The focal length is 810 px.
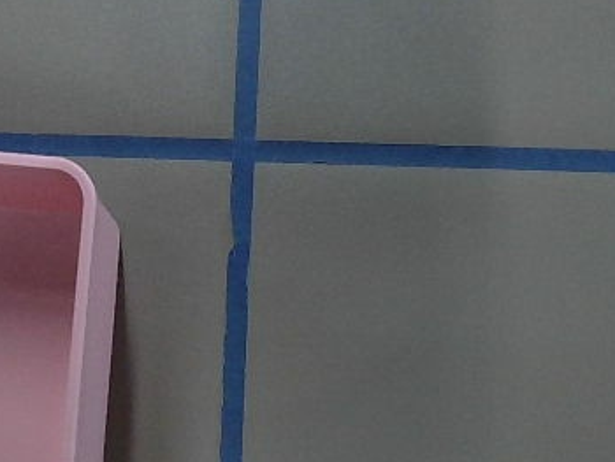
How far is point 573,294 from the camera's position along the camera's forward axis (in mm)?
376

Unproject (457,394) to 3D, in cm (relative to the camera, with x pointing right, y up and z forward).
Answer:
(6.6, -7.2, 37.0)

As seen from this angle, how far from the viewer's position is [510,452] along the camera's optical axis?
37.0 centimetres

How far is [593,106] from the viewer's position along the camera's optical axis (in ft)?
1.251

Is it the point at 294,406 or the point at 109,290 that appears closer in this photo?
the point at 109,290

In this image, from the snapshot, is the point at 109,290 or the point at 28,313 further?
the point at 28,313

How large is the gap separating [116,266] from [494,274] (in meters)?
0.168

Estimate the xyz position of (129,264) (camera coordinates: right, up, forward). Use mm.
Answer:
(-81, -15, 364)

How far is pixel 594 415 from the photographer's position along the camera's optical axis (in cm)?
37.3

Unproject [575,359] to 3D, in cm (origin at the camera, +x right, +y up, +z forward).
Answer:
(11.7, -5.7, 37.4)

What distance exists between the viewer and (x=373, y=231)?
1.220 feet

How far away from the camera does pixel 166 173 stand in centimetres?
36.8

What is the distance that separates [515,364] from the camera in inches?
14.66

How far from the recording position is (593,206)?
37.9 cm

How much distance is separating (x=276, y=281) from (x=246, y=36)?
114 millimetres

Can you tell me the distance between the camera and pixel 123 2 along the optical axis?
1.218 feet

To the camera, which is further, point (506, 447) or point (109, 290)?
point (506, 447)

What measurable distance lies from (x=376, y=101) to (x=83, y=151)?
13.7cm

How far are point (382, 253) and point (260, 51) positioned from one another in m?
0.108

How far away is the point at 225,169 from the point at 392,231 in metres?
0.080

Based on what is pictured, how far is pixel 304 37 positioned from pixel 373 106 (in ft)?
0.146
